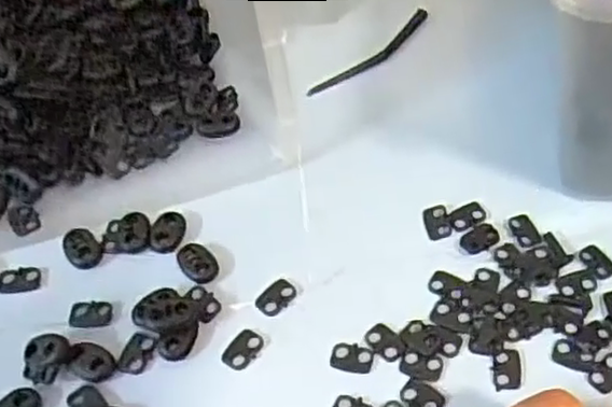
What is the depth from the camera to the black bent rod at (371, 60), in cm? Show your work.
Edge pixels: (311, 96), (426, 10)
True size across the line of sight ≈ 8.0 cm
Apparent size = √((426 - 311)² + (96 - 10)²) = 144 px
Focal length ≈ 740 px
Distance = focal length · true size / apparent size = 740 · 8.0 / 144 = 41.1 cm
